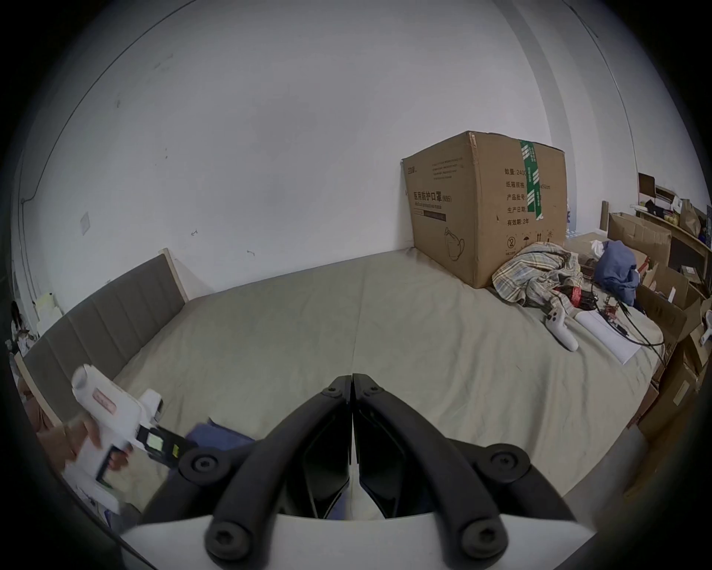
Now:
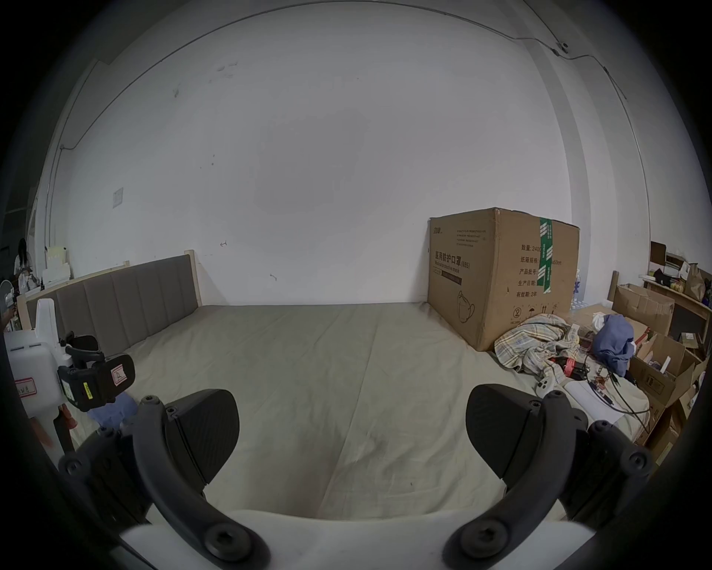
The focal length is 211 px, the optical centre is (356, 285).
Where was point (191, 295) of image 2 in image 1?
[175, 293]
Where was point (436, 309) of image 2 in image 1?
[424, 252]
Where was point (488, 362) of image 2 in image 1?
[488, 298]
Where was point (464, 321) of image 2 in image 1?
[455, 258]
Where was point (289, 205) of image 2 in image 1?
[251, 176]
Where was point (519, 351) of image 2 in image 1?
[520, 283]
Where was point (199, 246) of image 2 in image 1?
[172, 243]
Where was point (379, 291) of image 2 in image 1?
[362, 244]
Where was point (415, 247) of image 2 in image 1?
[391, 192]
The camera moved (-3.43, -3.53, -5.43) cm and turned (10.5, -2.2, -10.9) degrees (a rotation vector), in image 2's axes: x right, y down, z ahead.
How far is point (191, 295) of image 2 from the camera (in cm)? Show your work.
Same point in image 1: (175, 293)
Lens distortion: too large to triangulate
Depth ≈ 109.0 cm
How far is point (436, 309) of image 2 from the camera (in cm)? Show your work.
Same point in image 1: (424, 252)
Lens distortion: small
Corrected for the turn = (424, 252) rotated by (-10.5, 2.2, 10.9) degrees = (434, 305)
Parallax in y = 305 − 309 = -4 px, too small to triangulate
Depth ≈ 108.7 cm
